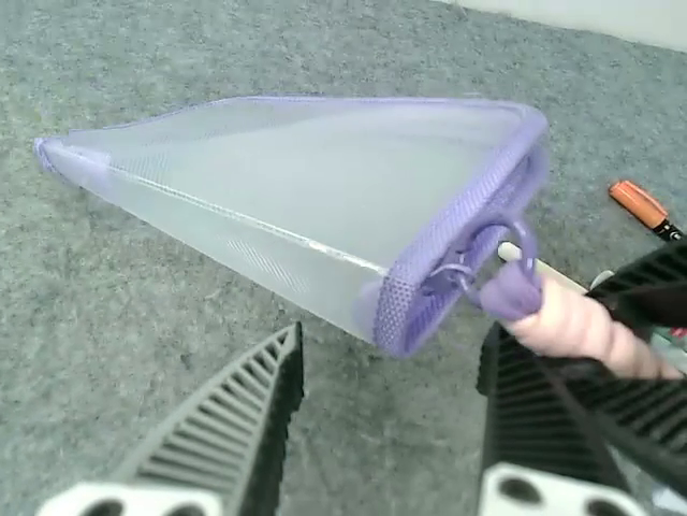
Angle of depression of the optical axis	60 degrees
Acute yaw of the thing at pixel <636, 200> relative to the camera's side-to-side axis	45 degrees
